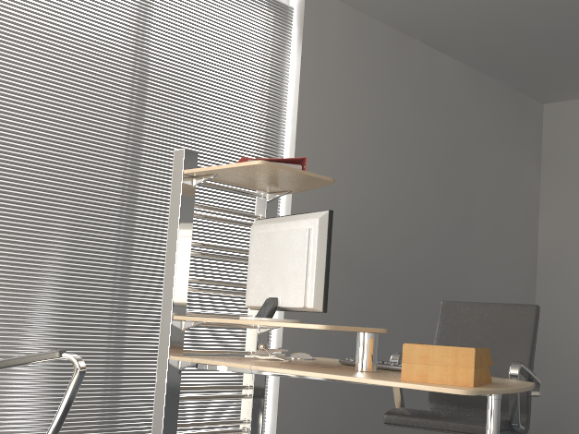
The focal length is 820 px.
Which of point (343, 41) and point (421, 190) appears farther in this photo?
point (421, 190)

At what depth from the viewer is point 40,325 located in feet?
12.7

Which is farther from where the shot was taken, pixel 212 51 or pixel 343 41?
pixel 343 41

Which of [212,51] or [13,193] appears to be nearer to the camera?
[13,193]

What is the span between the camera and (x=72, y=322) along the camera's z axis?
400 centimetres

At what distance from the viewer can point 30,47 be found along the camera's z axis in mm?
3922

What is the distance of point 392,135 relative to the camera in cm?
574

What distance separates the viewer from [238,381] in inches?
186

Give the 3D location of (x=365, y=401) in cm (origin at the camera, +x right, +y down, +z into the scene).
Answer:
(51, 123, 540)

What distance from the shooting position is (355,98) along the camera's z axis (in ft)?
17.9

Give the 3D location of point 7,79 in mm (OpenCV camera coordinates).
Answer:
(-1278, -621, 3831)

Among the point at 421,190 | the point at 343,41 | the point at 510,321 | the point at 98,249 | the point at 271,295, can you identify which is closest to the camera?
the point at 271,295

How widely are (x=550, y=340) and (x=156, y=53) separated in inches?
171

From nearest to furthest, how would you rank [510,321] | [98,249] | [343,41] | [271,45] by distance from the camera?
[510,321] → [98,249] → [271,45] → [343,41]

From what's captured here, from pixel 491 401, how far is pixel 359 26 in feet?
11.4

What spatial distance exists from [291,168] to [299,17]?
232 cm

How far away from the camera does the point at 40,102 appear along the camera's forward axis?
3.94m

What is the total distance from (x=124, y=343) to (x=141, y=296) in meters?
0.26

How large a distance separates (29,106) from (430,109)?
10.3ft

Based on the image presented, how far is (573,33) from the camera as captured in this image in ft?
18.4

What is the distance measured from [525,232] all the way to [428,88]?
1765mm

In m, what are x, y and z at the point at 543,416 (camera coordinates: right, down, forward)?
(2.19, 1.72, 6.88)

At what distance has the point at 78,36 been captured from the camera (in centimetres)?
410
